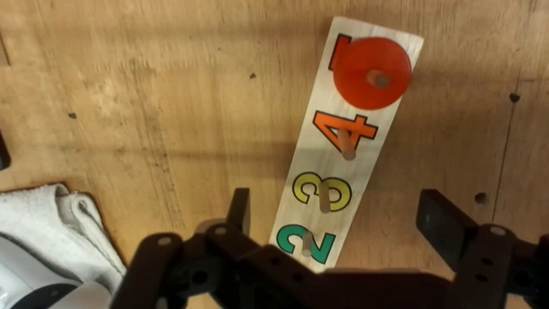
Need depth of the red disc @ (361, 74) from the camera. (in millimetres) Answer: 183 millimetres
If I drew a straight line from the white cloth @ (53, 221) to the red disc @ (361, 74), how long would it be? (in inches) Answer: 10.1 inches
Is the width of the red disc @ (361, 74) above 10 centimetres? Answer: nope
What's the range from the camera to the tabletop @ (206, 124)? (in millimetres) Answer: 226 millimetres
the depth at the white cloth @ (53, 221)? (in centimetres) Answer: 25.0 centimetres
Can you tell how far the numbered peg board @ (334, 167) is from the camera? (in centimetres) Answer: 22.3 centimetres
